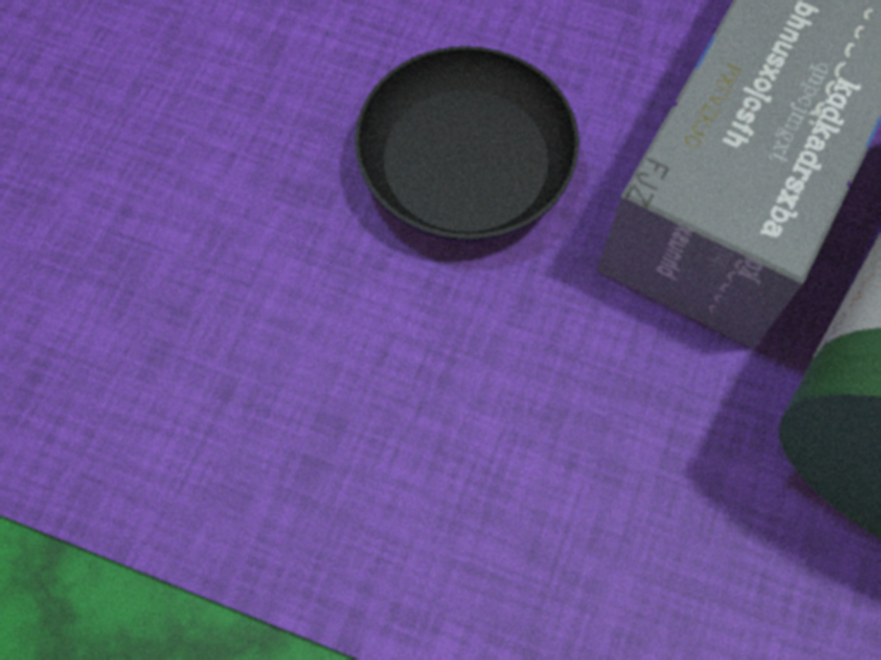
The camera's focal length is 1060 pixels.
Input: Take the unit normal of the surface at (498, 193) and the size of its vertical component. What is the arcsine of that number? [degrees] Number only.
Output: 90
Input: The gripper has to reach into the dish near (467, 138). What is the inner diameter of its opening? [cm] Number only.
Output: 5.1
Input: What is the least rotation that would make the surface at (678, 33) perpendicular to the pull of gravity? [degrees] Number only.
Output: 0
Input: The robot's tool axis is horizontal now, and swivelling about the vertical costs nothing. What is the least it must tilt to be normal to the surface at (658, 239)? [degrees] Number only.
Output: 0
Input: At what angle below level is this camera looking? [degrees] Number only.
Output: 68
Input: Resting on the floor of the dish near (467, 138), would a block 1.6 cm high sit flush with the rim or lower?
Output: No.
